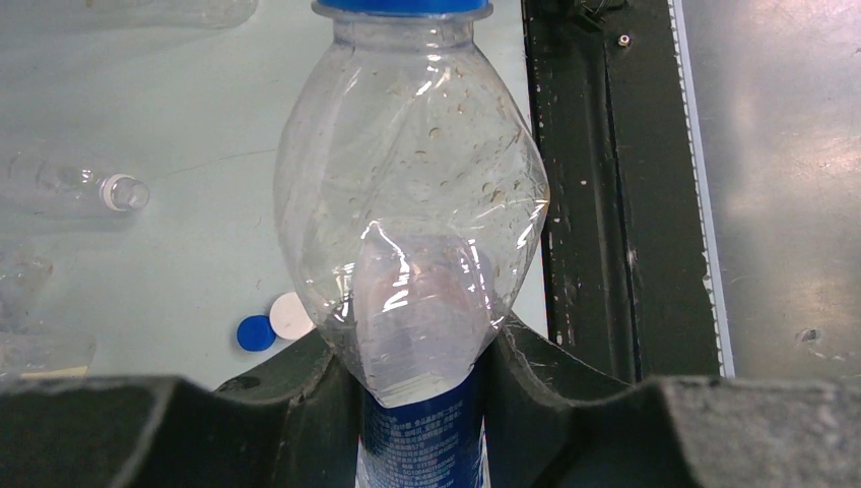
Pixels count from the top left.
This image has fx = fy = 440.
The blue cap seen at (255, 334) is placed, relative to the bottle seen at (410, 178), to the left in this shot.
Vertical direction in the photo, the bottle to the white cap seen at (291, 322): down.
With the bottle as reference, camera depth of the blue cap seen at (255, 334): farther.
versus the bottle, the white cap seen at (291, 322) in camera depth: farther
